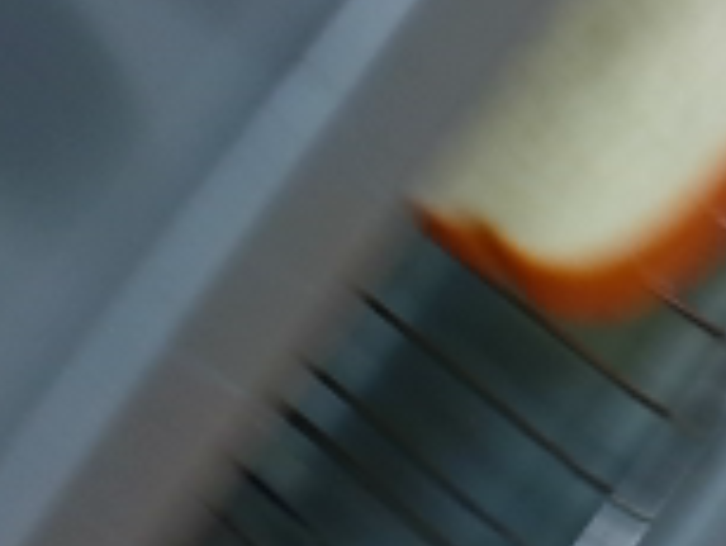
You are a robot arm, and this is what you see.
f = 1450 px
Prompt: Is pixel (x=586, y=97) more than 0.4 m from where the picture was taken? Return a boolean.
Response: False

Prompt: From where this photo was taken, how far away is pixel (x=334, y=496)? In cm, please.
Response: About 35.6 cm

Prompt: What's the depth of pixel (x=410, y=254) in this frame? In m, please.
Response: About 0.366 m

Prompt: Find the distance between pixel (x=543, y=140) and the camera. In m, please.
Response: About 0.263 m

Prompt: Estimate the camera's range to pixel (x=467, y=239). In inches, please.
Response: About 10.6 in

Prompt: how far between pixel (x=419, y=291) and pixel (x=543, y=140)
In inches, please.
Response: About 4.1 in

